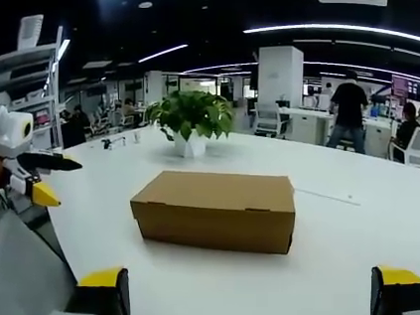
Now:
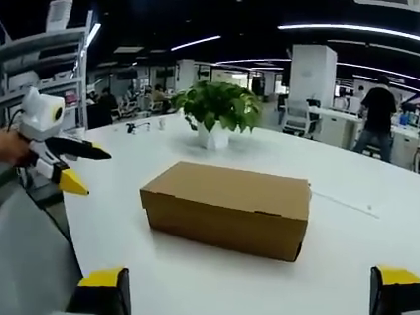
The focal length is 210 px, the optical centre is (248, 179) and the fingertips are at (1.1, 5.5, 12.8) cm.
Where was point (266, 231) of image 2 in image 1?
[256, 227]
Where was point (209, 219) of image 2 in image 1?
[201, 222]
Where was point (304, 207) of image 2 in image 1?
[289, 200]
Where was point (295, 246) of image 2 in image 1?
[286, 239]
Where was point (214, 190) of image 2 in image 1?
[203, 194]
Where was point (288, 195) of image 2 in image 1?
[272, 191]
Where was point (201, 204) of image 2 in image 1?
[192, 208]
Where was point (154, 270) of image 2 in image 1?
[151, 277]
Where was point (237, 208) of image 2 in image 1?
[228, 208]
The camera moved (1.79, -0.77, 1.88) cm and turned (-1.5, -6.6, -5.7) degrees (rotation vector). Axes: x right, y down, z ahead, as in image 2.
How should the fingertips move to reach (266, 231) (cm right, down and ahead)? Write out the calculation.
Same point in image 1: (256, 227)
Lens distortion: too large to triangulate
Depth: about 32.0 cm
Right of the camera: about 2.8 cm
Down from the camera: about 8.1 cm
From the fingertips = (right, down, depth) - fingertips = (2.8, 8.1, 32.0) - (1.1, 5.5, 12.8) = (1.7, 2.6, 19.2) cm
Would the fingertips close on that exact spot? no
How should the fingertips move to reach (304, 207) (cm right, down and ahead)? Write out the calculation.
Same point in image 1: (289, 200)
Lens distortion: small
With the camera's turn undone = (289, 200) rotated by (1.5, 6.6, 5.7) degrees = (313, 200)
Shift in x = 313 - 304 = 9 px, too small to triangulate
Depth: about 32.8 cm
Right of the camera: about 9.0 cm
Down from the camera: about 4.5 cm
From the fingertips = (right, down, depth) - fingertips = (9.0, 4.5, 32.8) - (1.1, 5.5, 12.8) = (7.9, -1.0, 20.0) cm
Would the fingertips close on that exact spot? no
